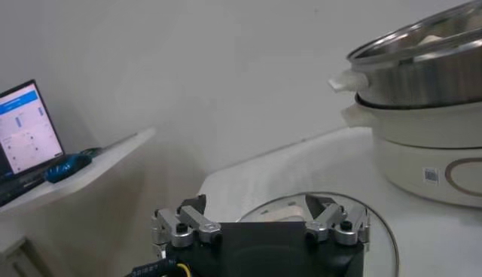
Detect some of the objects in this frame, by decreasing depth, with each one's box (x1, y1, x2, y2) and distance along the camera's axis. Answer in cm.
1. laptop: [0, 80, 65, 206]; 70.3 cm
2. blue computer mouse: [44, 154, 92, 183]; 45.1 cm
3. white electric steamer pot: [329, 1, 482, 207]; 28.0 cm

